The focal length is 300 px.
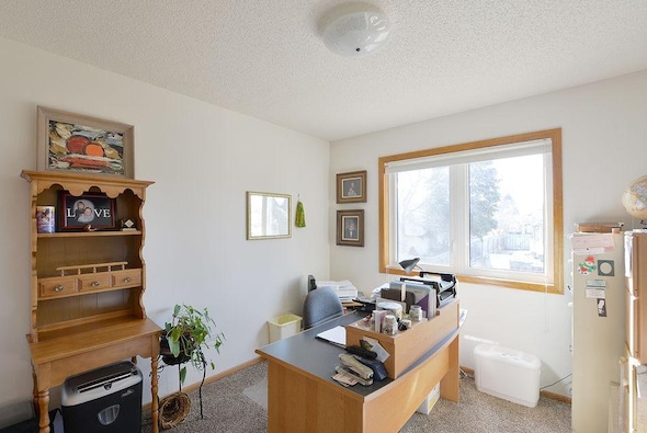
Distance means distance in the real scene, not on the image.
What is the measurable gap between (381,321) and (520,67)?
6.44 ft

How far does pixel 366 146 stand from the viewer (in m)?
3.60

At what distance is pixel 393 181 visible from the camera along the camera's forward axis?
3.47 m

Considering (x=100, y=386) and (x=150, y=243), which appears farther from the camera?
(x=150, y=243)

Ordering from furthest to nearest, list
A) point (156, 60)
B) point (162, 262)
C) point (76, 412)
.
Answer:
point (162, 262), point (156, 60), point (76, 412)

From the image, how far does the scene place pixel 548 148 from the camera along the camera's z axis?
250 cm

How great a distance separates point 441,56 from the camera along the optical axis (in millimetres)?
1949

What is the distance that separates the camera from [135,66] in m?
2.04

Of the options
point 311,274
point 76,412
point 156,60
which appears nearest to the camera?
point 76,412

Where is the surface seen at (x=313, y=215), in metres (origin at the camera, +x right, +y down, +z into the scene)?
(-0.13, -0.01, 3.69)

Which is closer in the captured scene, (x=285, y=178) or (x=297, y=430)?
(x=297, y=430)

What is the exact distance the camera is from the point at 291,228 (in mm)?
3417

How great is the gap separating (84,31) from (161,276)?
5.43ft

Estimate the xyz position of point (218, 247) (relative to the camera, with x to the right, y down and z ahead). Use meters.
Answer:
(-0.97, 0.29, 2.72)

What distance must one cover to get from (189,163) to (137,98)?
59 centimetres

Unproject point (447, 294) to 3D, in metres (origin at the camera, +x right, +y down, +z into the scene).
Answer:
(0.89, 0.56, 2.14)

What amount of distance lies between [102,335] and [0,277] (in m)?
0.67

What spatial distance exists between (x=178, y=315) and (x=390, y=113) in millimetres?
2640

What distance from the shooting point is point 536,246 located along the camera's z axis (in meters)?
2.62

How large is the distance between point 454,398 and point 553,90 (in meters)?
2.59

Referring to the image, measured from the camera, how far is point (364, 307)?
2.19 m

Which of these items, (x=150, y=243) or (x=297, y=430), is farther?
(x=150, y=243)

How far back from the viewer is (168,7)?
4.90 ft
